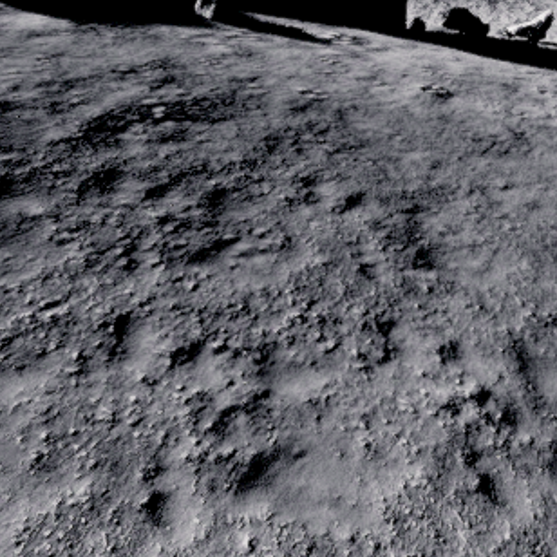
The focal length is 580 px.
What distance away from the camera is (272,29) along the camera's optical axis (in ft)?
71.4

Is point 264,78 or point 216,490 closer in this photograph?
point 216,490

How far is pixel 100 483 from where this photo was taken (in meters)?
6.32

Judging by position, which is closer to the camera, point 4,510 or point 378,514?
point 4,510

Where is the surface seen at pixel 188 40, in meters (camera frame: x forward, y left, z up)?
(17.90, 2.87, 7.43)

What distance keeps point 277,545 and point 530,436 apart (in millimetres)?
4074

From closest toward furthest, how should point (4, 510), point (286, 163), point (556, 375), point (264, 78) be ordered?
point (4, 510) < point (556, 375) < point (286, 163) < point (264, 78)

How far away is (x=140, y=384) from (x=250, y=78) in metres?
11.3

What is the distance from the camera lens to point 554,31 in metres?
45.6

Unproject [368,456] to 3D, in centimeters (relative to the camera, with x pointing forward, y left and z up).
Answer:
(763, -105, -224)

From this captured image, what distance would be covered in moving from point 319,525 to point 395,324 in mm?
3880

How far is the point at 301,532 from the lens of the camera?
6577 millimetres

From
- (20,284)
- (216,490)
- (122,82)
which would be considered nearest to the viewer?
(216,490)

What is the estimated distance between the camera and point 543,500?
7.83 m

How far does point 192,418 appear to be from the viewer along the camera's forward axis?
7.34 m

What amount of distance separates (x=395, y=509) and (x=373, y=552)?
666 millimetres

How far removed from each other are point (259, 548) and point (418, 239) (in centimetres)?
718

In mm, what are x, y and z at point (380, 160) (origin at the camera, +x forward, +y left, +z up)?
(14090, -2220, 2730)

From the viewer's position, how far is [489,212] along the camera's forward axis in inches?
521

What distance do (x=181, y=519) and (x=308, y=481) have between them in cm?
163

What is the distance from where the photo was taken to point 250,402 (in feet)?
25.6

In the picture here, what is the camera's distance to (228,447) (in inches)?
282

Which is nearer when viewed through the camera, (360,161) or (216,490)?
(216,490)
